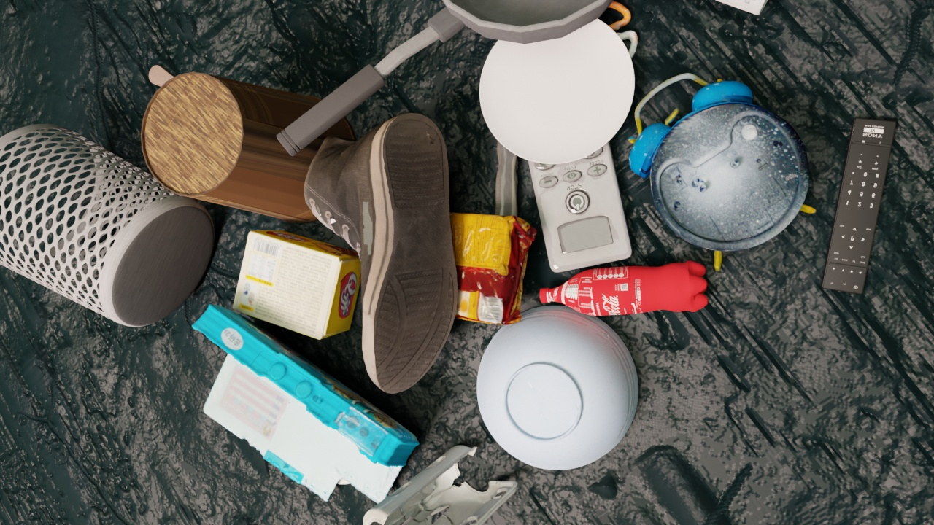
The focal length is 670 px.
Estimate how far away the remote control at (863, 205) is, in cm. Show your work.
Opposite edges: (874, 119), (841, 291)
True size across the view: about 14.1 cm
Size in the image = sqrt((874 - 841)^2 + (291 - 119)^2) = 175 px
Distance from the camera = focal length * true size / size in the image = 670 * 14.1 / 175 = 54.0 cm
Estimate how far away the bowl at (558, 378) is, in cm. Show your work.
Opposite edges: (557, 305), (557, 470)
True size across the view: about 14.5 cm
Size in the image = 470 - 305 = 165 px
Distance from the camera = focal length * true size / size in the image = 670 * 14.5 / 165 = 58.9 cm
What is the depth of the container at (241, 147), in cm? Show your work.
Opposite edges: (142, 118), (313, 156)
True size across the view: about 16.2 cm
Size in the image = sqrt((313 - 142)^2 + (156 - 118)^2) = 175 px
Distance from the camera = focal length * true size / size in the image = 670 * 16.2 / 175 = 62.0 cm
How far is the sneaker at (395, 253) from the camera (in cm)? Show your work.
Opposite edges: (331, 138), (411, 387)
True size across the view: about 23.3 cm
Size in the image = sqrt((411 - 331)^2 + (387 - 138)^2) = 262 px
Distance from the camera = focal length * true size / size in the image = 670 * 23.3 / 262 = 59.6 cm
